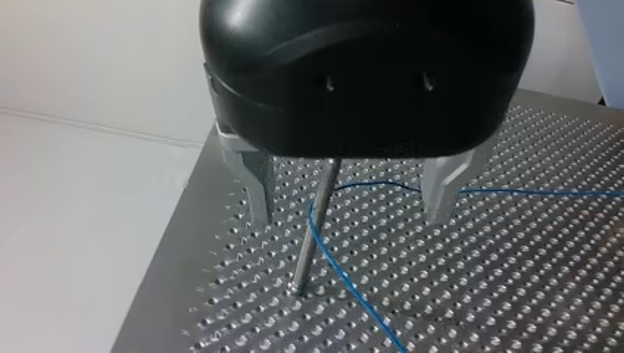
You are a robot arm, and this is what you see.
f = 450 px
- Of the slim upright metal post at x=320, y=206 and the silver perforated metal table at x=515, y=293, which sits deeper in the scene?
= silver perforated metal table
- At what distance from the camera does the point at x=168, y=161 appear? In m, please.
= 1.44
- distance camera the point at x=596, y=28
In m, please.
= 1.00
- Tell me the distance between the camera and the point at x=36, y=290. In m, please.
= 1.05
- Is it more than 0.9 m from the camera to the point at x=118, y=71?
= Yes.
